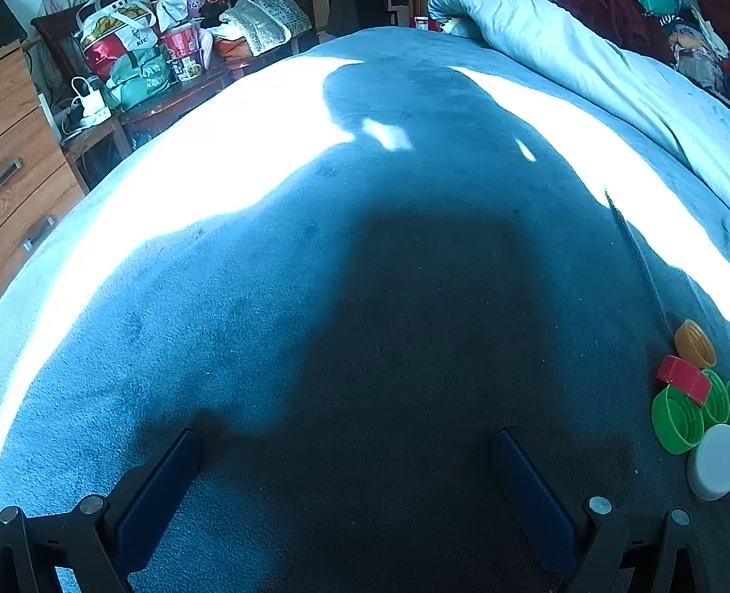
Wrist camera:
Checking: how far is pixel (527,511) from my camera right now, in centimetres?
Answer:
7.2 cm
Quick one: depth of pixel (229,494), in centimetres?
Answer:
8.5 cm
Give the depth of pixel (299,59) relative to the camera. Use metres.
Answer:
0.457 m
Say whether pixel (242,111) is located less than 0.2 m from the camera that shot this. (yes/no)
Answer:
no
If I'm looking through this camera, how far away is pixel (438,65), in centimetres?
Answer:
44.2 cm
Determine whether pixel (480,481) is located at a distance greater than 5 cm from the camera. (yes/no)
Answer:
yes
